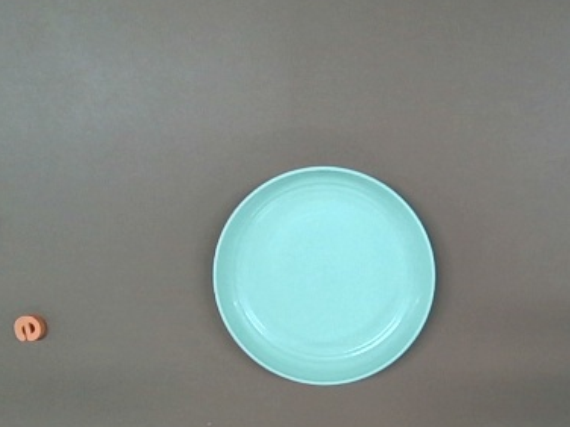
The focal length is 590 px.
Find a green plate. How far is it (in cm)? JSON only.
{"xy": [322, 276], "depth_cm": 54.7}
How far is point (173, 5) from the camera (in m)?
0.51
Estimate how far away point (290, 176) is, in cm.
51.2
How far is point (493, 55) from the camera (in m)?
0.52
